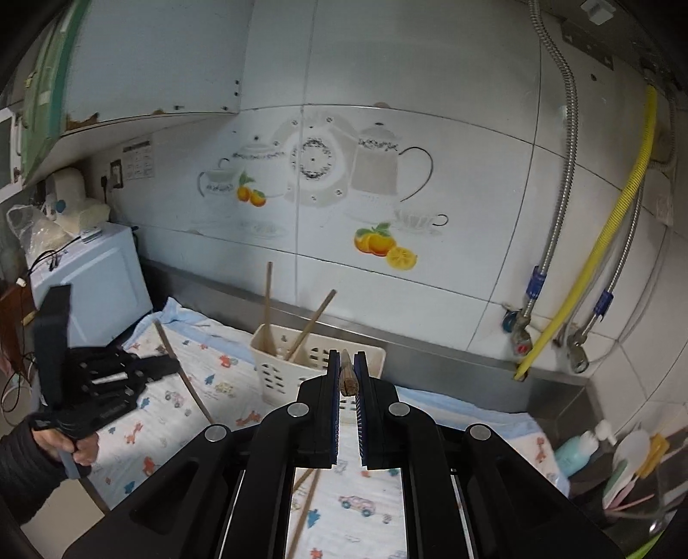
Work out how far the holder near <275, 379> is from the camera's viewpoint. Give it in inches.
15.2 inches

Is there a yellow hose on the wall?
Yes, on the right.

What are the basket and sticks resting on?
A patterned cloth

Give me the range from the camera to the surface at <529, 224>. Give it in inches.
11.7 inches

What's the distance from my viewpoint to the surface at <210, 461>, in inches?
2.0 inches

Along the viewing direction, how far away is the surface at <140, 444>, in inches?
11.8 inches

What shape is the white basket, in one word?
Rectangular

